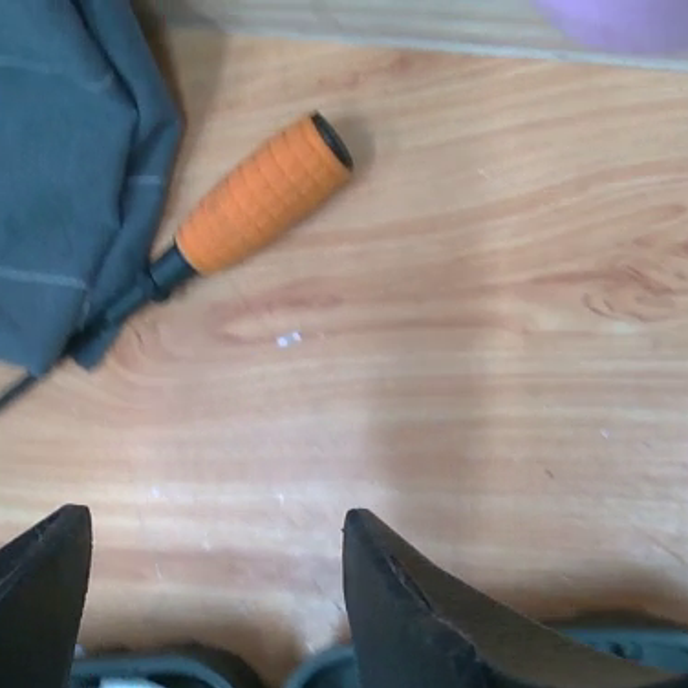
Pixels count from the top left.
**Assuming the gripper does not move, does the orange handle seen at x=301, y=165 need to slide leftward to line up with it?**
yep

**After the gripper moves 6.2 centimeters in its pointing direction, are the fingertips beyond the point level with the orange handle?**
nope

